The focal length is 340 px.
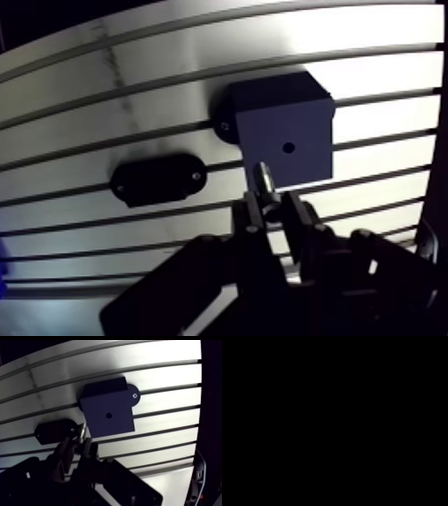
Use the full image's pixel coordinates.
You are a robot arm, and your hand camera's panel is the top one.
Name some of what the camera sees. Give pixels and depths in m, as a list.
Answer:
- dark block [284,125]: 0.256 m

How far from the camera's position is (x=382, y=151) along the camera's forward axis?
355 millimetres

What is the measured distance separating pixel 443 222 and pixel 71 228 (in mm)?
2054

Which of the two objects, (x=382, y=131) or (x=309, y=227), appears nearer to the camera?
(x=309, y=227)

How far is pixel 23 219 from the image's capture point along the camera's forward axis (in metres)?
0.387

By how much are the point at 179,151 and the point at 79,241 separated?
0.626 feet

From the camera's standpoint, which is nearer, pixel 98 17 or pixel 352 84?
pixel 98 17

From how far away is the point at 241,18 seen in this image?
0.277m

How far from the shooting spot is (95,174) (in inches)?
14.02

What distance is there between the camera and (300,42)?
11.38 inches

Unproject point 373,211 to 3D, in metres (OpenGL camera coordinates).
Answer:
(0.190, -0.055, -0.405)

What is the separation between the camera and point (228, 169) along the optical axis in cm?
36.0

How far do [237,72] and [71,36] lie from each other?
15.8 cm

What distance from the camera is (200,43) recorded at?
287mm

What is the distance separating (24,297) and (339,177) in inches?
19.95

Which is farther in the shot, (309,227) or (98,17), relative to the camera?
(98,17)

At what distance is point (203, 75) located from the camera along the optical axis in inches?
12.22

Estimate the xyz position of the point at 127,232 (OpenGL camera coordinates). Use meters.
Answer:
(-0.117, -0.078, -0.402)
